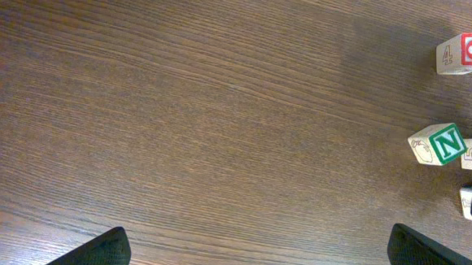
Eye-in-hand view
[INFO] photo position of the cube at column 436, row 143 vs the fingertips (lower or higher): higher
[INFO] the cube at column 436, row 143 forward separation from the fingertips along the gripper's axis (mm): 144
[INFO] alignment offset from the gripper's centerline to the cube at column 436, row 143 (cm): right 15.9 and down 2.9
